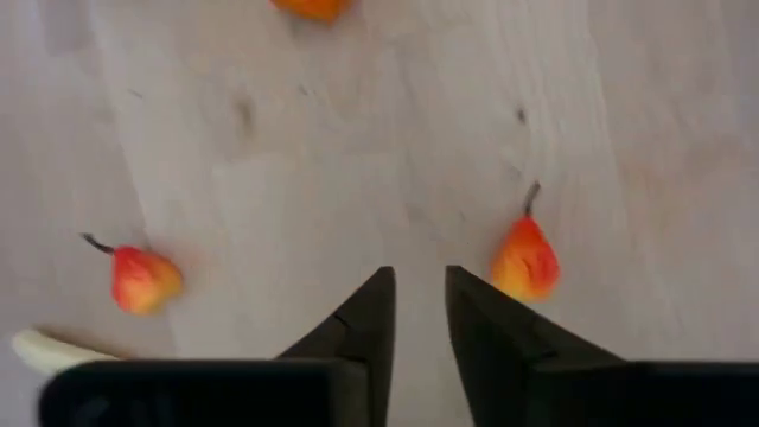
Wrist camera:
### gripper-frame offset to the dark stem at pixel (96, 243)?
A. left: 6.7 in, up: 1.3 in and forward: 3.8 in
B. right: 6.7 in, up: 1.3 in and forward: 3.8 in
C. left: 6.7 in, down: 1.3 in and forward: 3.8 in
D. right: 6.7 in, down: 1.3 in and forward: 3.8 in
C

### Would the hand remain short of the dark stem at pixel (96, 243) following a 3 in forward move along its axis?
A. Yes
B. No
A

